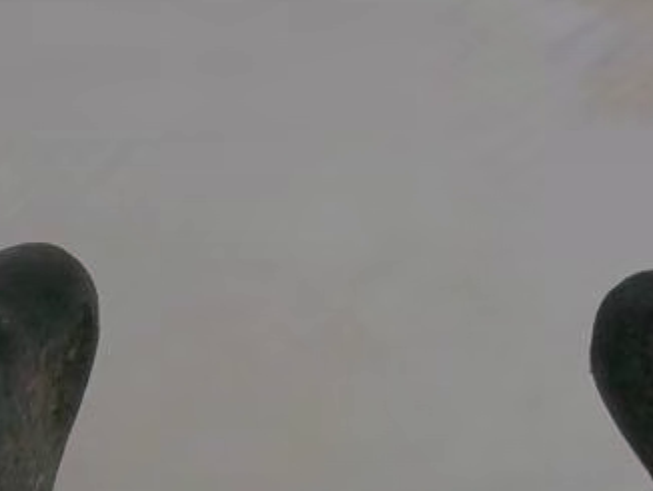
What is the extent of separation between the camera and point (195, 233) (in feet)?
0.72

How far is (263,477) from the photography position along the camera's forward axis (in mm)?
279

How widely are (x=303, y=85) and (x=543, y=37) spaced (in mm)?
57

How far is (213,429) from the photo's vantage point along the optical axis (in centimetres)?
26.5

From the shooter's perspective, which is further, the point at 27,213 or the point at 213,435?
the point at 213,435

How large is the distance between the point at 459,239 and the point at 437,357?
4.3 centimetres

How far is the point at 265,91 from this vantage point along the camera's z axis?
0.20 metres

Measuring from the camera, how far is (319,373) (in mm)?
251

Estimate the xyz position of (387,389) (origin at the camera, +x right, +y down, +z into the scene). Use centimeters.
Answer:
(1.9, 4.4, 25.4)

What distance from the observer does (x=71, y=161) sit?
0.21 meters

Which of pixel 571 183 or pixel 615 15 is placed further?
pixel 571 183

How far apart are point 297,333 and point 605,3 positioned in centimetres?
12.2

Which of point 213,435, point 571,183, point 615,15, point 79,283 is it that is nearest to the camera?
point 79,283

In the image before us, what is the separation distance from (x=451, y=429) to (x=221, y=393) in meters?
0.07

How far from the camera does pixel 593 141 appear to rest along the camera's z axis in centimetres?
20.5

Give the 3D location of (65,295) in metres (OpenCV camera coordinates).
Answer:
(-0.030, 0.006, 0.092)

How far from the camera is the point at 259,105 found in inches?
7.78

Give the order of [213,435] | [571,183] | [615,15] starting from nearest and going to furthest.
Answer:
[615,15] → [571,183] → [213,435]

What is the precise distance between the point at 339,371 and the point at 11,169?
112 millimetres

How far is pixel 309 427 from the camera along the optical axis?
0.26 metres

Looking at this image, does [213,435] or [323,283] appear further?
[213,435]

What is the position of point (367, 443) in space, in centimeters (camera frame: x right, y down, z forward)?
(1.3, 6.4, 26.9)
